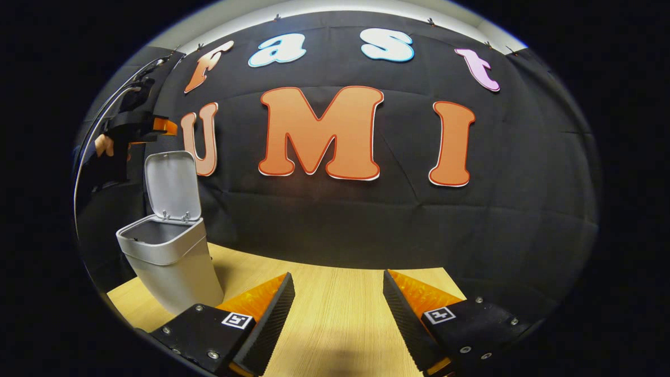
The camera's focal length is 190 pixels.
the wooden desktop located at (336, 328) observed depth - 0.304 metres
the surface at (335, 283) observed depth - 0.493 metres
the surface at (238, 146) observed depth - 0.503 metres
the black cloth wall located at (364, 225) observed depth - 0.517 metres
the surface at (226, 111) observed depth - 0.482 metres
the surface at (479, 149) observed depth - 0.404 metres
